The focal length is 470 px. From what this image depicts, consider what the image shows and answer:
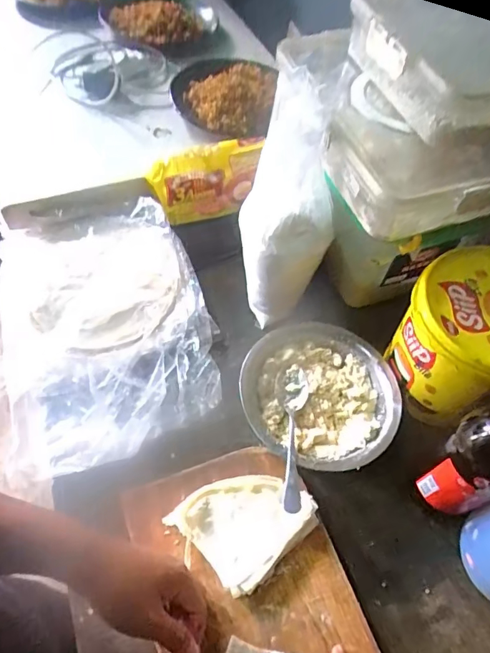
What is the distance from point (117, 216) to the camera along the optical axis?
2.247 feet

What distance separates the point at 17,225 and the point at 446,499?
0.65m

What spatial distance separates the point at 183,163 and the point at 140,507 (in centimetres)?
44.7

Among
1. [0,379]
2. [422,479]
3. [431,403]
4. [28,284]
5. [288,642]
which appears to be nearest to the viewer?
[288,642]

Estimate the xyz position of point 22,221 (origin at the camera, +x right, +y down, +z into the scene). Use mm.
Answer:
(-315, -149, 664)

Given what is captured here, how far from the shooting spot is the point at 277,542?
46.4 centimetres

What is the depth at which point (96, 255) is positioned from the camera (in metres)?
0.65

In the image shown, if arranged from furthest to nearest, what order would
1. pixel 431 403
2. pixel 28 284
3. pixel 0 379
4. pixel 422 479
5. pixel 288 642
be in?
pixel 0 379 > pixel 28 284 > pixel 431 403 > pixel 422 479 > pixel 288 642

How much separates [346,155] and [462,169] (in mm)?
118

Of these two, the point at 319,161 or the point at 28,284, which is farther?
the point at 28,284

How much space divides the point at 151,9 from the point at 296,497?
2.932ft

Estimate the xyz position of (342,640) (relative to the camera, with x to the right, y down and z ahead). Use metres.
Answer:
(0.091, 0.294, 0.433)

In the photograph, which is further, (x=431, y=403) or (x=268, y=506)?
(x=431, y=403)

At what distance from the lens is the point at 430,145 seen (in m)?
0.48

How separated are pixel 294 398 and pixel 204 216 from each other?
13.61 inches

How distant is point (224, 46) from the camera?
89.5 centimetres

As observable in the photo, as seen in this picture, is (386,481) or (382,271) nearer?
(386,481)

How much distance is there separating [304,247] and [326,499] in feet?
0.98

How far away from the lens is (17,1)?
95.2 centimetres

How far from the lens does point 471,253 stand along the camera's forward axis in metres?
0.52

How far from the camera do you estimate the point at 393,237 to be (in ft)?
1.60

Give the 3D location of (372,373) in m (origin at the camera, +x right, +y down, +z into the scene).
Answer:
(0.154, 0.056, 0.559)

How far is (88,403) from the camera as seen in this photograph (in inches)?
21.98
